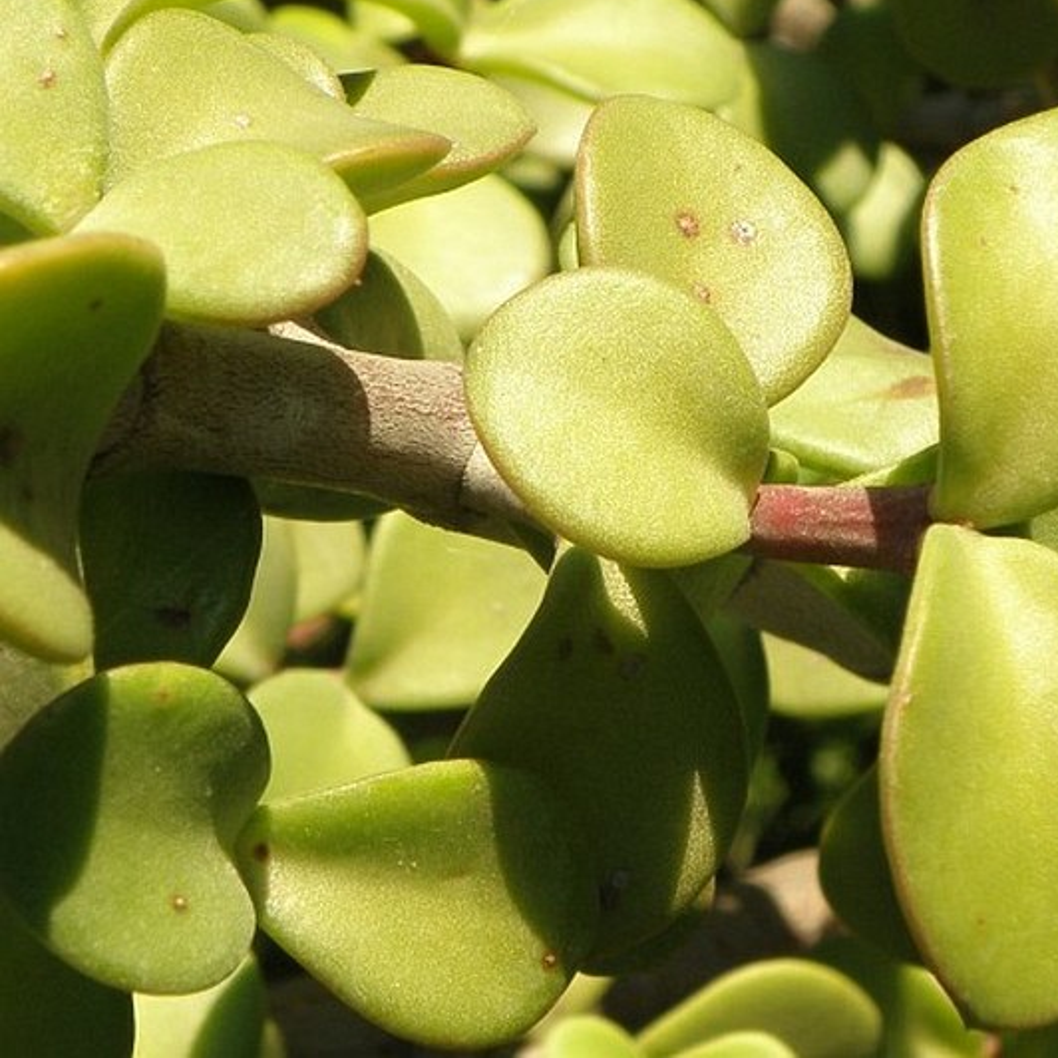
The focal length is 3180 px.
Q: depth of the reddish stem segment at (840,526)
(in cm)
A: about 12.9cm
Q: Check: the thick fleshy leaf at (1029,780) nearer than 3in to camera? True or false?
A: false
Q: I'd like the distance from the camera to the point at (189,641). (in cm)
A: about 13.5cm
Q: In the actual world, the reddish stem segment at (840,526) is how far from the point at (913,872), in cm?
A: about 1.5cm
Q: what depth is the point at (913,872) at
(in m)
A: about 0.122m
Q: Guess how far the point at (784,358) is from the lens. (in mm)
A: about 137mm
